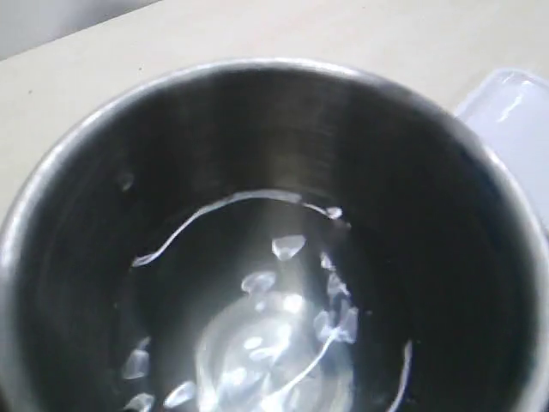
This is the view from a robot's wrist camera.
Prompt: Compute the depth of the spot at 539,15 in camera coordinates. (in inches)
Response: Close to 21.9 inches.

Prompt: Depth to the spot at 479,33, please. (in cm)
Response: It's 51.2 centimeters away.

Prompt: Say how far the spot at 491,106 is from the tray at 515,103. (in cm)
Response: That's roughly 2.6 centimeters.

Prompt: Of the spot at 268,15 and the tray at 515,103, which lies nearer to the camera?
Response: The closer one is the tray at 515,103.

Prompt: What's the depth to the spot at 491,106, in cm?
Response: Close to 42.2 centimeters.

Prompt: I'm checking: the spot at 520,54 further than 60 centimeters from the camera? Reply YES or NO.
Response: NO.

